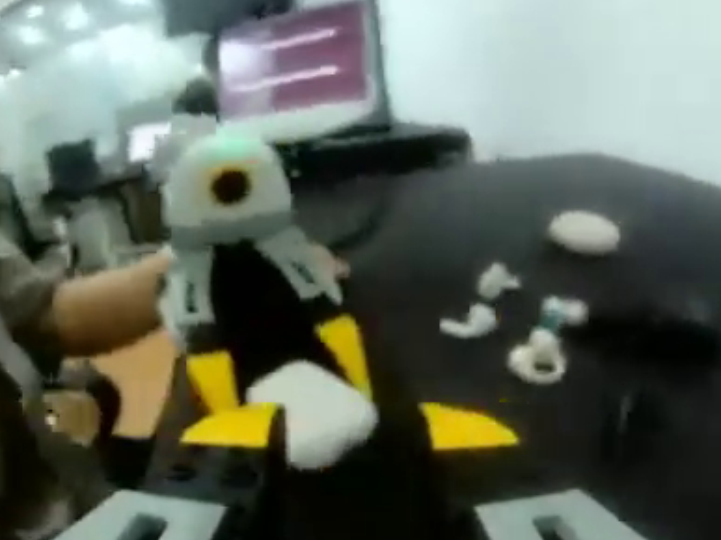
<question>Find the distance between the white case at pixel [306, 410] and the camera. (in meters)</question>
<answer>0.152 meters, roughly.</answer>
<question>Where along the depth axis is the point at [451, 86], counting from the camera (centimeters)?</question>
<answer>About 135.1 centimeters from the camera.</answer>
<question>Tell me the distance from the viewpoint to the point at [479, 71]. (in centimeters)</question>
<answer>It's about 111.6 centimeters away.</answer>
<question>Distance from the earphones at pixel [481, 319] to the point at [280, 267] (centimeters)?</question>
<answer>roughly 12.1 centimeters</answer>
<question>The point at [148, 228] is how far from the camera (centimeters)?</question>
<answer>The camera is 217.9 centimeters from the point at [148, 228].</answer>
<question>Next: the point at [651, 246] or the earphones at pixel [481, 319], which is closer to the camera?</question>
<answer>Should be the earphones at pixel [481, 319].</answer>
